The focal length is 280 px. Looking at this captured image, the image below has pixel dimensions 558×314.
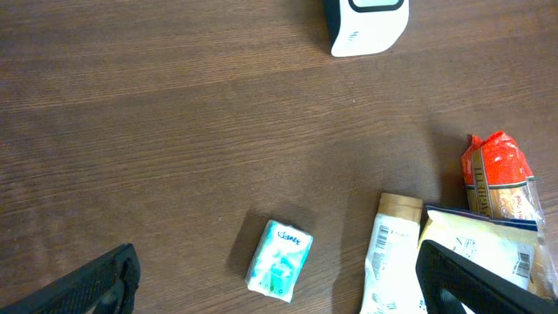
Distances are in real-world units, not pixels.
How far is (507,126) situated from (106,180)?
21.75 inches

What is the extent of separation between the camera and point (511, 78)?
43.6 cm

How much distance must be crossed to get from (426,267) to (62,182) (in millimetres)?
356

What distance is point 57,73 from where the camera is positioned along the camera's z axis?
1.041 ft

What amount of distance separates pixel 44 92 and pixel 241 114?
22.0cm

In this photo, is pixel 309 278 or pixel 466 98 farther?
pixel 466 98

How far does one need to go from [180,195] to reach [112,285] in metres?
0.25

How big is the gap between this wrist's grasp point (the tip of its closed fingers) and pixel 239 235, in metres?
0.25

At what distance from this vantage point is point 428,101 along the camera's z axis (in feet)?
1.32

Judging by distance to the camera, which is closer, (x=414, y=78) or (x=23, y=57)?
(x=23, y=57)

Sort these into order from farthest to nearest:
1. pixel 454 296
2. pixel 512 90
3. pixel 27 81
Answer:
pixel 512 90
pixel 27 81
pixel 454 296

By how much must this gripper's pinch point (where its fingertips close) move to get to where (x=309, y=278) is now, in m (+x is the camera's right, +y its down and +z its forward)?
(0.036, 0.111, 0.242)

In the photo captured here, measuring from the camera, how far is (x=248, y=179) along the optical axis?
0.34 metres

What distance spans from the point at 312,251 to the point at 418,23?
361 millimetres

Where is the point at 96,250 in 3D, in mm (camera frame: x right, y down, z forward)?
(-197, 100, 301)

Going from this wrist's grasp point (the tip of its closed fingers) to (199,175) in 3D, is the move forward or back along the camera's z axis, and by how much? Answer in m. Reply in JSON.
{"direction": "forward", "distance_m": 0.236}

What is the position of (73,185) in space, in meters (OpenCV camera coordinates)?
(-0.225, 0.030, 0.306)

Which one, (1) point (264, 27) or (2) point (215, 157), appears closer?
(2) point (215, 157)

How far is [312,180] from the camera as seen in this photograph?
35.5cm

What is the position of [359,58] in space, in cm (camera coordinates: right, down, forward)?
(11.0, -13.7, 39.1)

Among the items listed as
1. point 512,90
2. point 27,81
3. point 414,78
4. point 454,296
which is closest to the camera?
point 454,296

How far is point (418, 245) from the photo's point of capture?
32.7cm

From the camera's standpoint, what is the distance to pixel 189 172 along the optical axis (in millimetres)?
330

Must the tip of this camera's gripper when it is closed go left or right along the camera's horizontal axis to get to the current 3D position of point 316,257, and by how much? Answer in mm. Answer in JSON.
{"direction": "right", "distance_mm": 45}

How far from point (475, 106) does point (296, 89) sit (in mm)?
275

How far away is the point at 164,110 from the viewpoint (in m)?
0.33

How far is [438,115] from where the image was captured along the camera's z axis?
0.40 meters
